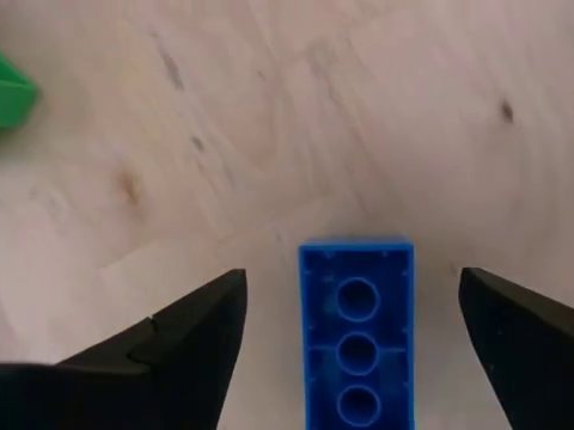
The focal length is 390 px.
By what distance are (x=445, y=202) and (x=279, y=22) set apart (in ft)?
0.26

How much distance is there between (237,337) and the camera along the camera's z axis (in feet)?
0.32

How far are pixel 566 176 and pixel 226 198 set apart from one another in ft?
0.36

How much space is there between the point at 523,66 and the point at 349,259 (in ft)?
0.26

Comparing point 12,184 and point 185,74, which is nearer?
point 185,74

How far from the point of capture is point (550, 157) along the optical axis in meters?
0.11

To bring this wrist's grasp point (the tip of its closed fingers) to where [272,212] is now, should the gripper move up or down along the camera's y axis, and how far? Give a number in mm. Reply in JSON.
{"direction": "up", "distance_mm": 20}

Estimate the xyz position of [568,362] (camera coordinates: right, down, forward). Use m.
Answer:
(0.048, 0.025, 0.062)

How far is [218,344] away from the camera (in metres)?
0.08

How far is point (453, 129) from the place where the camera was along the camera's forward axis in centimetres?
11.7

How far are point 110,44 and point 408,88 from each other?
0.348 ft

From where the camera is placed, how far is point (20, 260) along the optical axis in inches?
6.30

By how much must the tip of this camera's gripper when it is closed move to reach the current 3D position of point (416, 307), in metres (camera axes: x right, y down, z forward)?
(0.024, 0.011, 0.016)

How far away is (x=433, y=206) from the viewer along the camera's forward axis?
0.12 m

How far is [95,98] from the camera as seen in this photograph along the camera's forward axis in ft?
0.48

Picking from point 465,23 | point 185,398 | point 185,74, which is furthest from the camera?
point 185,74

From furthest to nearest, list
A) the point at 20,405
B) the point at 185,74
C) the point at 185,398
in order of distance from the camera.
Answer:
the point at 185,74
the point at 185,398
the point at 20,405

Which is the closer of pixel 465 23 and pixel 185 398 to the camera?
pixel 185 398

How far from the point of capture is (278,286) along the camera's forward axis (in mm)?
135

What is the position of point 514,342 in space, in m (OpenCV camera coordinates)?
(0.048, 0.027, 0.077)

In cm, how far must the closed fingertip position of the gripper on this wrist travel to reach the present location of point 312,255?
1.4

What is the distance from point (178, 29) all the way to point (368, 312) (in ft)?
0.37

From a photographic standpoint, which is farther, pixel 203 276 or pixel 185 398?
pixel 203 276

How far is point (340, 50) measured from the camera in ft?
0.40

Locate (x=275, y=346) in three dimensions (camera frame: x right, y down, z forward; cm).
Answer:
(-0.4, 4.7, 13.7)

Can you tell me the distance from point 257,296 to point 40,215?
92mm

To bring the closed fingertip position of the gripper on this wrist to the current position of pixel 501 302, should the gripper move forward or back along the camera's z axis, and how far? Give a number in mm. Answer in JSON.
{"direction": "back", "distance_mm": 27}
